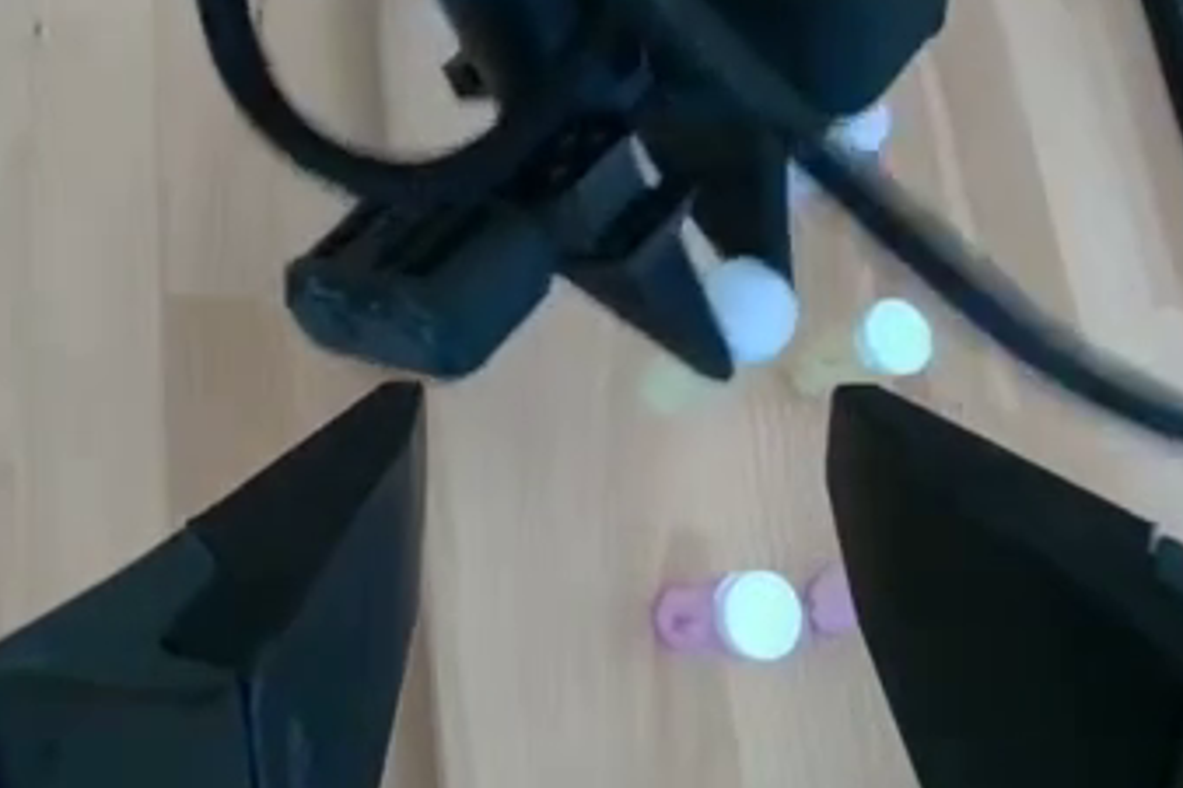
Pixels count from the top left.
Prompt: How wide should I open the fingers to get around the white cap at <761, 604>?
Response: about 2.8 cm

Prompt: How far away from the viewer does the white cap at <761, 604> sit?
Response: about 34.9 cm

